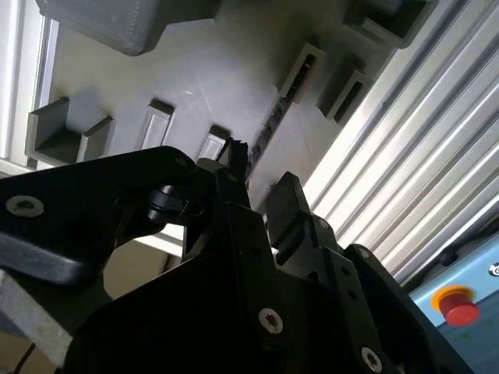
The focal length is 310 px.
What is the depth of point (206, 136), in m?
0.235
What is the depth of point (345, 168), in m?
0.260
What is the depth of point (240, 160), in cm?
13.4
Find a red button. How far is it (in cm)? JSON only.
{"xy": [460, 312], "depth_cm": 27.2}
